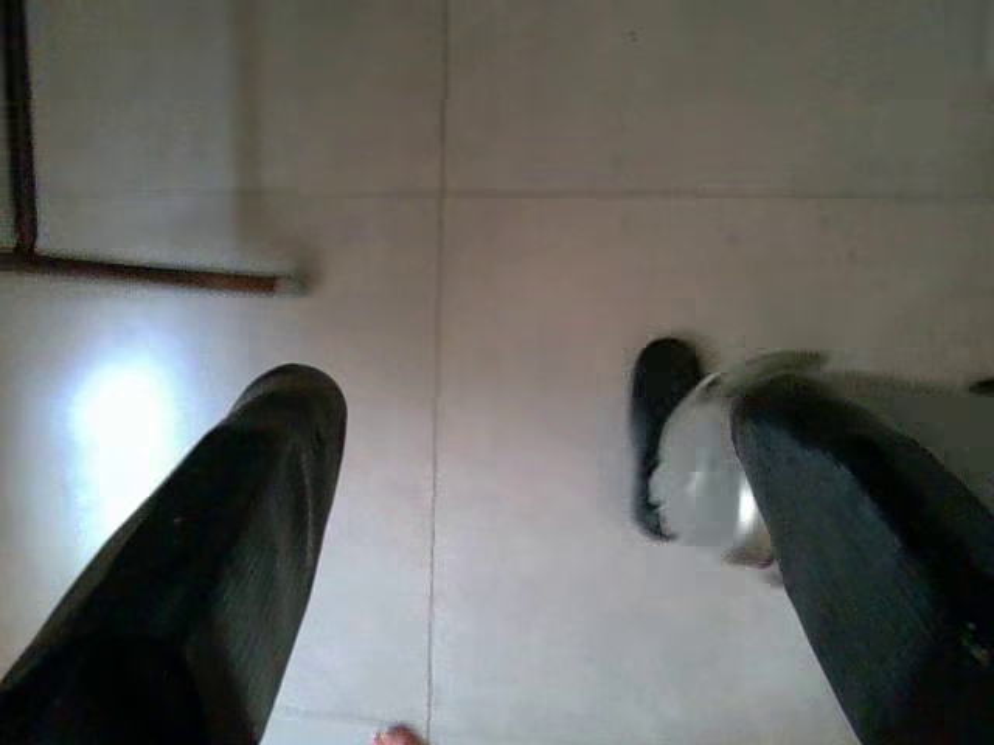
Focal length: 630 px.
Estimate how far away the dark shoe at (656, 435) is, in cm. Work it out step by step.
Real size: about 19.1 cm
Endpoints: (639, 523), (675, 339)
Size in the image = sqrt((675 - 639)^2 + (523 - 339)^2) = 187 px
Distance = focal length * real size / size in the image = 630 * 19.1 / 187 = 64.3 cm
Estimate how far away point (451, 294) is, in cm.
65.0
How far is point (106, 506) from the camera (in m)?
0.735
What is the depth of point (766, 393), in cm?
9.5
